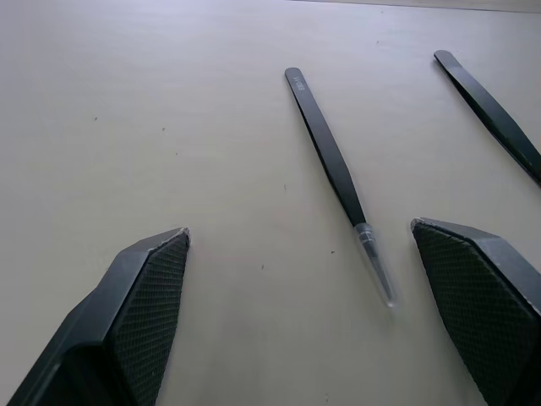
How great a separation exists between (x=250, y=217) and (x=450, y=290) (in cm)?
6.1

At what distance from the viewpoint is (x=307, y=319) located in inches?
3.60

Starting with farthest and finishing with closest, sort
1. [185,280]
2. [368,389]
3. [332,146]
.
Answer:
[332,146] → [185,280] → [368,389]

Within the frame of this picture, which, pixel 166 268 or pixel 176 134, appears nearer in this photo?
pixel 166 268

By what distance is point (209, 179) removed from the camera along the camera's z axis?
12.0 centimetres

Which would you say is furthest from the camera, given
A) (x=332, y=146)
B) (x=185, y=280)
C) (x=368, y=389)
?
(x=332, y=146)

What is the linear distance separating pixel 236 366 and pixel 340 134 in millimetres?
91

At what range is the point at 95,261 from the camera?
94 millimetres

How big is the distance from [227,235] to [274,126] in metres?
0.05

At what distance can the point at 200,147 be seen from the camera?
12.9 cm

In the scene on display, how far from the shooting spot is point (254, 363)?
0.276 feet

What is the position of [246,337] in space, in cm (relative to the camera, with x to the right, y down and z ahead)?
(-0.6, 3.6, 8.8)

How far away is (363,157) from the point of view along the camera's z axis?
0.12 m

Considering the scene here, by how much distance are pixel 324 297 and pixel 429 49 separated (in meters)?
0.14

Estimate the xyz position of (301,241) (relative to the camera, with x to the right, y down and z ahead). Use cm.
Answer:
(0.9, 1.2, 10.3)

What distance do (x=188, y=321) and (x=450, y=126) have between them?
125 millimetres

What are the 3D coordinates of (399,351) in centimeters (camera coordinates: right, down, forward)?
(3.2, 3.8, 8.2)

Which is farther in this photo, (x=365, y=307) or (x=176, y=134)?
(x=176, y=134)

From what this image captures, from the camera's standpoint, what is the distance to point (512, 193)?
0.11 m

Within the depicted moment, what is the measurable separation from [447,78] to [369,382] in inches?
5.26

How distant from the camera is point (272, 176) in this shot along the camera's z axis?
120 mm

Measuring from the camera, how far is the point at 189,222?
10.9cm
